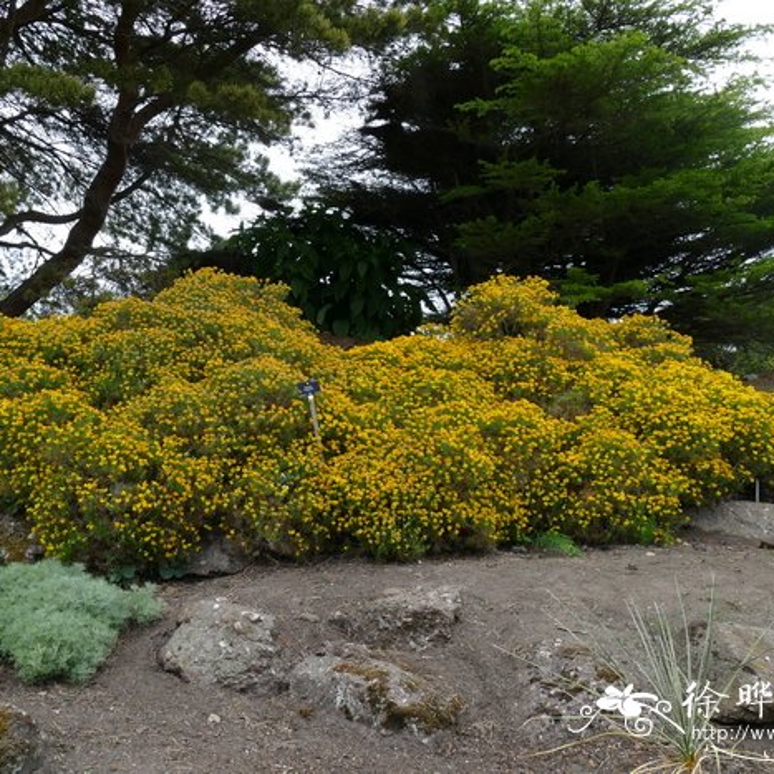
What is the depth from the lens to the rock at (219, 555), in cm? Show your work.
Opposite edges: (183, 566), (245, 557)
True size across the view: about 33.3 cm
Size in the image = sqrt((245 - 183)^2 + (566 - 557)^2) = 63 px
Focal length: about 890 px
Depth = focal length * true size / size in the image = 890 * 33.3 / 63 = 470.4 cm
